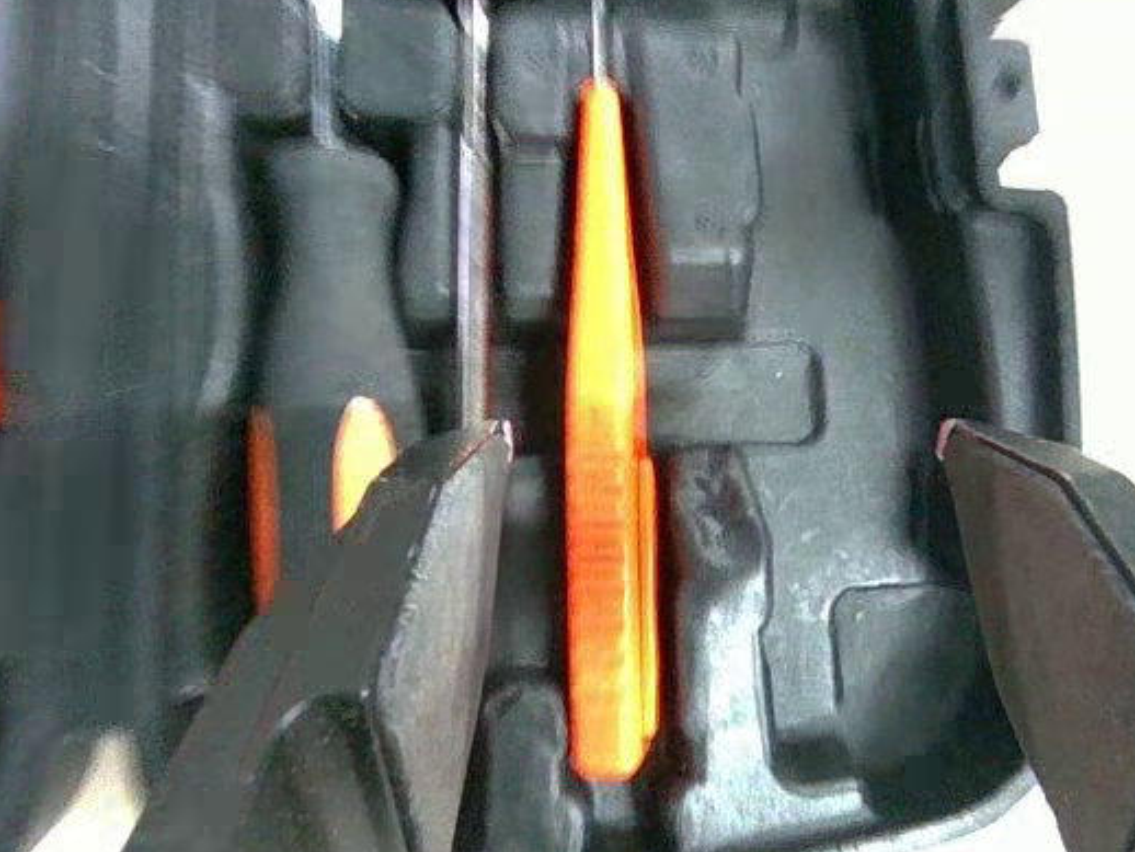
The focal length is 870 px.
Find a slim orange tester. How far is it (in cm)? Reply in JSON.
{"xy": [610, 430], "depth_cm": 12.5}
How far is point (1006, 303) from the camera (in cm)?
14.4
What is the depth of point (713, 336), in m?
0.143
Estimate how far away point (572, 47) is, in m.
0.137
